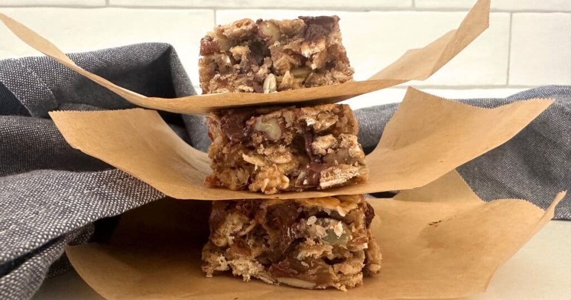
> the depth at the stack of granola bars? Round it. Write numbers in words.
twenty-three centimetres
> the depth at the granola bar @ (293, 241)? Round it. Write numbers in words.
twenty-three centimetres
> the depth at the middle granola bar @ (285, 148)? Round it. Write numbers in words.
twenty-three centimetres
